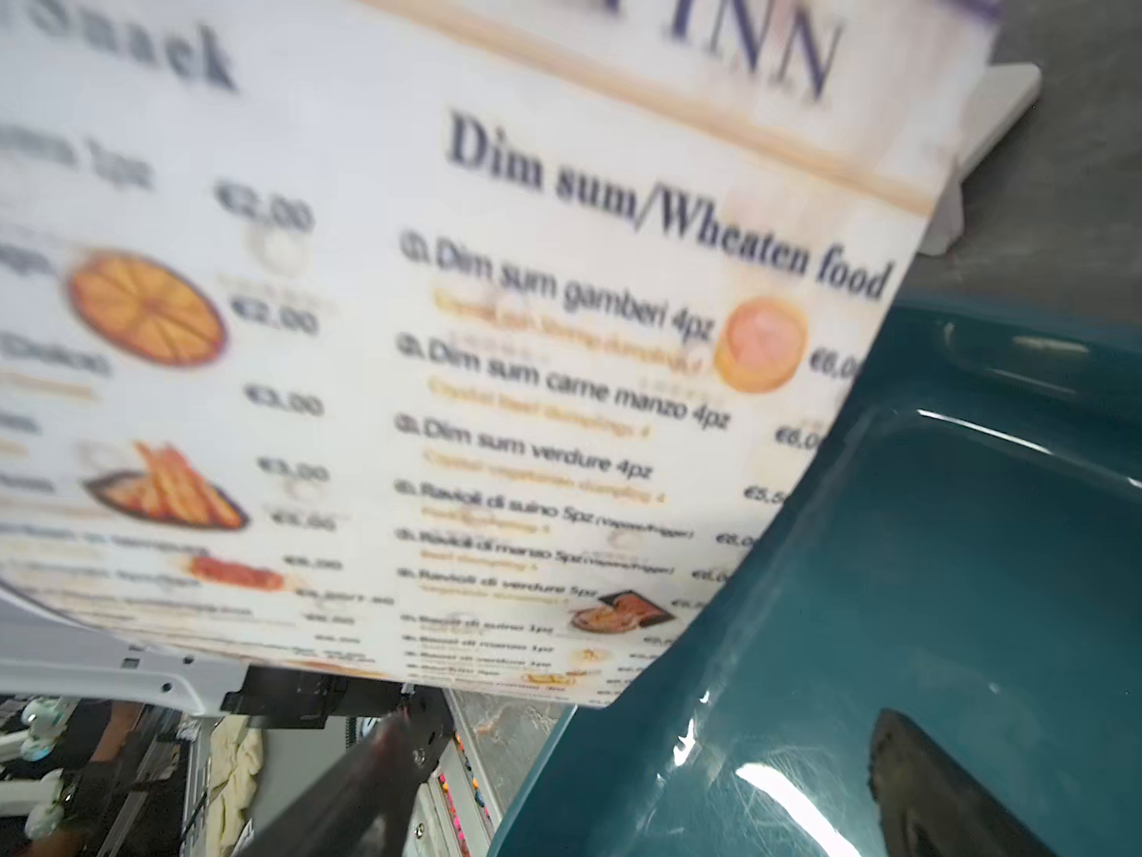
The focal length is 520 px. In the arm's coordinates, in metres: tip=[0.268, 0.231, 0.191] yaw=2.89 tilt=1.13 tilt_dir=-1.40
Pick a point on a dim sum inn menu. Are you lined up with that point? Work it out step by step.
Dim sum inn menu: pixel (390, 308)
Going straight down, the gripper lands at: (925, 760)
Error right in the image ~ 0.013 m, after correcting for the viewing angle (in raw pixels, the point is left of the landing spot)
Error up in the image ~ 0.045 m
Image right, in the arm's axes = (cos(yaw), sin(yaw)) = (cos(2.89), sin(2.89)) = (-0.969, 0.249)
Image up, in the arm's axes = (-sin(yaw), cos(yaw)) = (-0.249, -0.969)
Move = error right * image right + error up * image up = 0.013 * (-0.969, 0.249) + 0.045 * (-0.249, -0.969) = (-0.024, -0.040) m
Goal = tip + move = (0.268, 0.231) + (-0.024, -0.040) = (0.244, 0.191) m
Length of the move = sqrt((-0.024)**2 + (-0.040)**2) = 0.047 m
Lined up (within 0.02 m)? 0.047 >= 0.02, so no
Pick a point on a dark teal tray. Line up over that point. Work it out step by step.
Dark teal tray: pixel (1066, 556)
Going straight down, the gripper lands at: (925, 760)
Error right in the image ~ 0.067 m
Error up in the image ~ 0.065 m
Image right, in the arm's axes = (cos(yaw), sin(yaw)) = (cos(2.89), sin(2.89)) = (-0.969, 0.249)
Image up, in the arm's axes = (-sin(yaw), cos(yaw)) = (-0.249, -0.969)
Move = error right * image right + error up * image up = 0.067 * (-0.969, 0.249) + 0.065 * (-0.249, -0.969) = (-0.081, -0.046) m
Goal = tip + move = (0.268, 0.231) + (-0.081, -0.046) = (0.187, 0.185) m
Length of the move = sqrt((-0.081)**2 + (-0.046)**2) = 0.093 m
Lined up before moving (within 0.02 m)? 0.093 >= 0.02, so no
